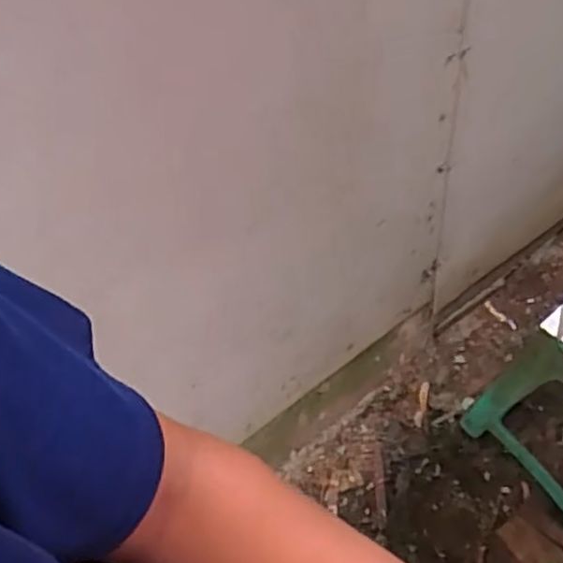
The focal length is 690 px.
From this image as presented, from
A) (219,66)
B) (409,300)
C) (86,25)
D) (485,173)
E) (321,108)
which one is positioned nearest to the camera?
(86,25)

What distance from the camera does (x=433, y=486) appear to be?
4.466ft

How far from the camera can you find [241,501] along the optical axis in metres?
0.405

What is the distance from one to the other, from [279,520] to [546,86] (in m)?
0.932

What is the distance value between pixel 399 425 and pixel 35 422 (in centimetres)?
119.4

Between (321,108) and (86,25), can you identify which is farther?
(321,108)

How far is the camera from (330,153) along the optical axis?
75.4 centimetres

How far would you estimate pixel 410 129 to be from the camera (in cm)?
90.1

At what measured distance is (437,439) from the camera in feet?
4.562

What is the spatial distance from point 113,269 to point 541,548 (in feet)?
2.908

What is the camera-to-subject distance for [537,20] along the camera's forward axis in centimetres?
96.7

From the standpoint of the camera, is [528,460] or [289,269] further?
[528,460]

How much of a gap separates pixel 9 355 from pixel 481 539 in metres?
1.211

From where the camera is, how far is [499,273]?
1.433 m

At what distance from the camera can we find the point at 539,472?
1.241 metres

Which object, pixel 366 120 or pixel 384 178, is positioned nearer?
pixel 366 120

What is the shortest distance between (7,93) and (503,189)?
0.861m

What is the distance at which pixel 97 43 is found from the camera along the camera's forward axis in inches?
19.76

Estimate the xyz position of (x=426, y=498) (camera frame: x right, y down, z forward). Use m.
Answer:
(0.286, 0.420, 1.361)

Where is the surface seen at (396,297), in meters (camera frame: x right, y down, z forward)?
(0.204, 0.028, 1.199)

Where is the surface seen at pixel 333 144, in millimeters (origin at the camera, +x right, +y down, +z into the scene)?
(57, -151, 742)

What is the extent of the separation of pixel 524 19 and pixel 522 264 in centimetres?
67.8

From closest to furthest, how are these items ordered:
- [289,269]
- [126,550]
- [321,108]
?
1. [126,550]
2. [321,108]
3. [289,269]
